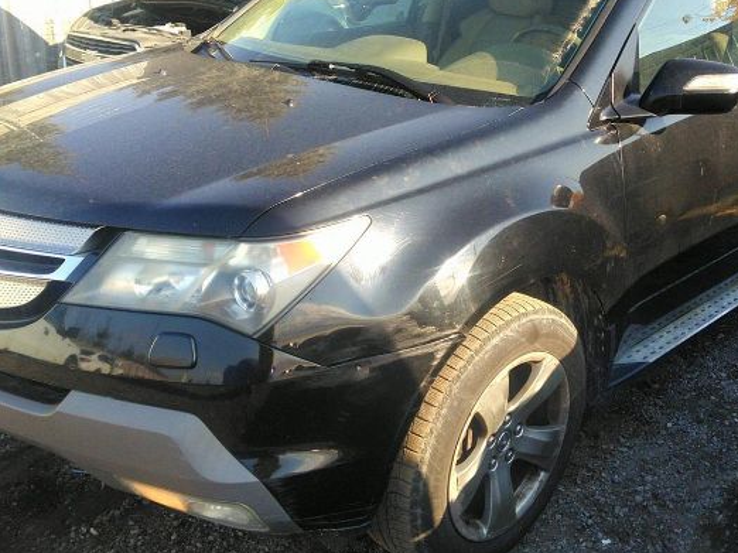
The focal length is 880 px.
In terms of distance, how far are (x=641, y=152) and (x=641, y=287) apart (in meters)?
0.51

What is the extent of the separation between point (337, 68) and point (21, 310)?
1.31 metres

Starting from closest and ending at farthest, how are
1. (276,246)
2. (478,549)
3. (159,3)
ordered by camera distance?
(276,246) < (478,549) < (159,3)

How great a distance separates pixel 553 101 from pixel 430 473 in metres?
1.19

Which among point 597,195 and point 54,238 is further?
point 597,195

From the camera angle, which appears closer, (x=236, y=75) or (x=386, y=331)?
(x=386, y=331)

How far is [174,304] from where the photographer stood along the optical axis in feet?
6.81

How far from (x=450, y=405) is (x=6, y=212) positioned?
1238mm

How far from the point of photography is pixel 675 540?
9.43 feet

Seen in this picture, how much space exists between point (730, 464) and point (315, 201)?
2.10 metres

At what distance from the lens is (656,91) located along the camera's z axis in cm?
276

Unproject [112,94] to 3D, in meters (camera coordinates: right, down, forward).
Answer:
(-0.83, -0.60, 2.91)

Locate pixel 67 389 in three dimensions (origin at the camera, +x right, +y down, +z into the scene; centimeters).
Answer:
(-72, 27, 219)

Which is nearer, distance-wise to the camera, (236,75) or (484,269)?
(484,269)

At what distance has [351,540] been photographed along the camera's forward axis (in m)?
2.87

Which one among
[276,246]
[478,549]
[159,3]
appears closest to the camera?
[276,246]

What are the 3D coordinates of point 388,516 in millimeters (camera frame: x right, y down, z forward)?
(54, 643, 2381)

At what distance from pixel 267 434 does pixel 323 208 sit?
549mm

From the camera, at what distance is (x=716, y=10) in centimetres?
330

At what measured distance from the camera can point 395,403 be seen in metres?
2.21

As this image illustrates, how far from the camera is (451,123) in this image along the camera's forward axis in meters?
2.51

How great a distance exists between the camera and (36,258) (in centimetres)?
222

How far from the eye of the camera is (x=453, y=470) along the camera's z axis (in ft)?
7.97
